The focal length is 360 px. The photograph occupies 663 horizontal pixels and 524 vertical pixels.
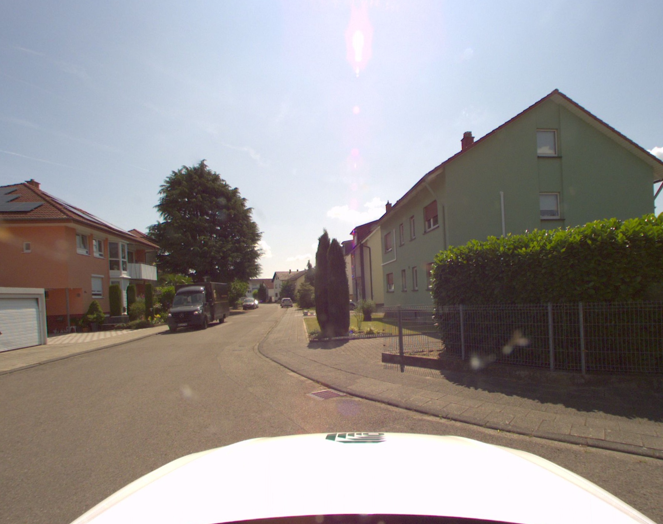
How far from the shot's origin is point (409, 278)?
2033cm

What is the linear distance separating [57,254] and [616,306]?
2756cm

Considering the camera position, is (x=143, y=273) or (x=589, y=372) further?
(x=143, y=273)

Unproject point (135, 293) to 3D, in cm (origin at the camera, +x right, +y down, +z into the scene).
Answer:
(-1430, 239, 2703)

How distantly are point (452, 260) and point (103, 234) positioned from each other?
26154 millimetres

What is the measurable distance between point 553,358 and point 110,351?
14759 millimetres

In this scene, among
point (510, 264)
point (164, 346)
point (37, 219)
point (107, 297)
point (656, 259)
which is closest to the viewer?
point (656, 259)

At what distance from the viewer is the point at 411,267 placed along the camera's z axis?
19.8 metres

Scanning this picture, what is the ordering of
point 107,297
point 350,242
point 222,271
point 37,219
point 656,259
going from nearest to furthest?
point 656,259, point 37,219, point 107,297, point 222,271, point 350,242

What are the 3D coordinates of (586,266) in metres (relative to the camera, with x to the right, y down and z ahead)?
(3.93, 0.07, 5.31)

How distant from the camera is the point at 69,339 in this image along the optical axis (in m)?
20.1

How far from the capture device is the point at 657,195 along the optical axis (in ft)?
52.0

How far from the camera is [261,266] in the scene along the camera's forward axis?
50632 millimetres

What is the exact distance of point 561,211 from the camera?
15545 mm

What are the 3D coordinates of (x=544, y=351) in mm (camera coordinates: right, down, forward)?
(3509, 1448, 5583)

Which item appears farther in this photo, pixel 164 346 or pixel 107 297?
pixel 107 297

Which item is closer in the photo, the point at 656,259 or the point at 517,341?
the point at 656,259

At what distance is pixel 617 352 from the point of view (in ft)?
16.4

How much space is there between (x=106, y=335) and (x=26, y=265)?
706 centimetres

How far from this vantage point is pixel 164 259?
47227mm

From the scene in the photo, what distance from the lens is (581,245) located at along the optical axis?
5.47m

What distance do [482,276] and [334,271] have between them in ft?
21.7

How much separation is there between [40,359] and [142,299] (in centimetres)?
1627
